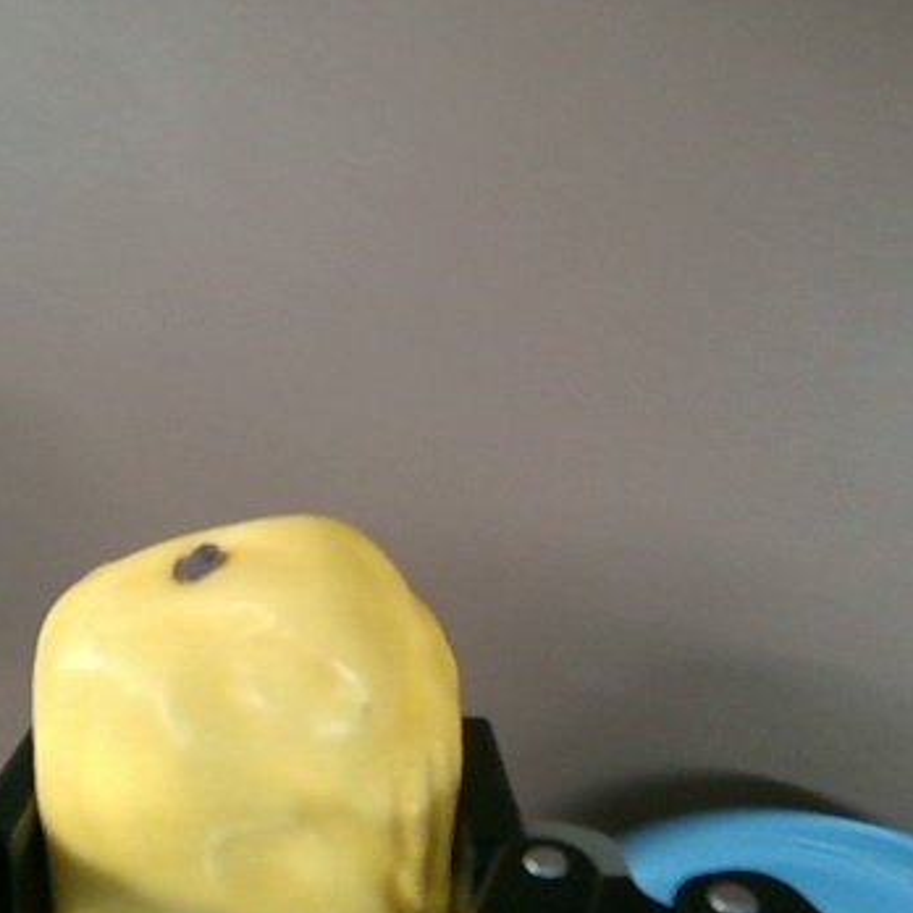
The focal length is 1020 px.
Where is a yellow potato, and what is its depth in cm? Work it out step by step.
Position in the image: (245, 683)
Endpoints: (38, 770), (457, 770)
Size in the image = 457 - 38 = 419 px
Actual size ~ 5.4 cm
Distance from the camera = focal length * actual size / size in the image = 1020 * 5.4 / 419 = 13.1 cm
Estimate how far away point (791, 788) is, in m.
0.320
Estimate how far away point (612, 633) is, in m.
0.321
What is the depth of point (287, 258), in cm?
32.1
